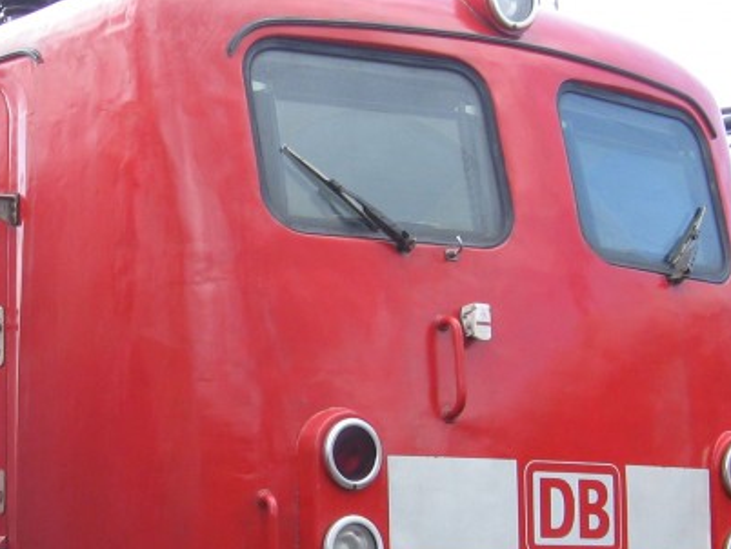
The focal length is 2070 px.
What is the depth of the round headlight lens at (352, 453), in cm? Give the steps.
Endpoints: (352, 415), (352, 491)
Actual span ~ 21.5 cm
Span in pixels = 491 - 415 = 76 px
Depth = focal length * actual span / span in pixels = 2070 * 21.5 / 76 = 585.6 cm
